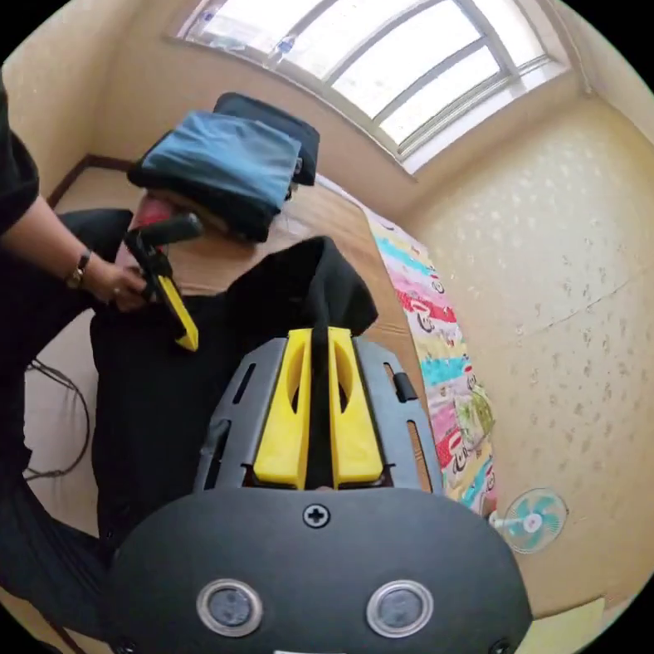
[request] Need depth of point (422, 269) from the camera. In mm, please. No need to be exact. Format: JSON
[reply] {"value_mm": 1636}
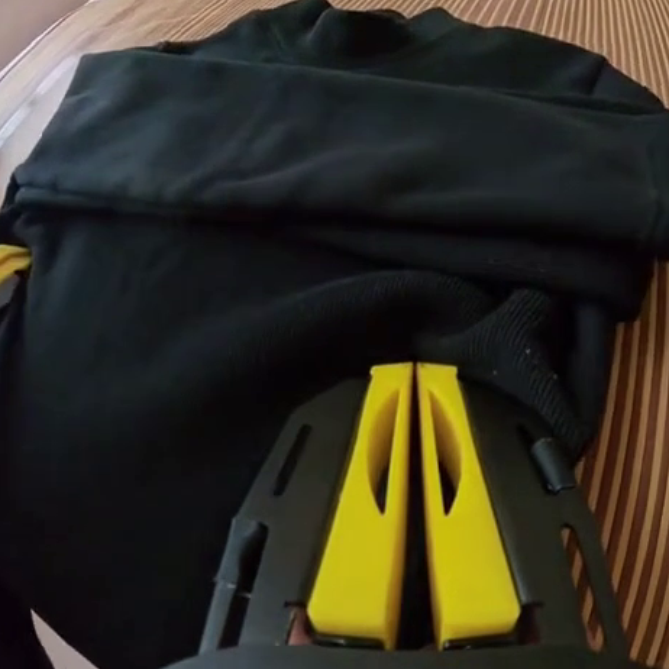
[request] Need depth of point (627, 592) from the camera. In mm, please. No need to be exact. Format: JSON
[reply] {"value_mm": 121}
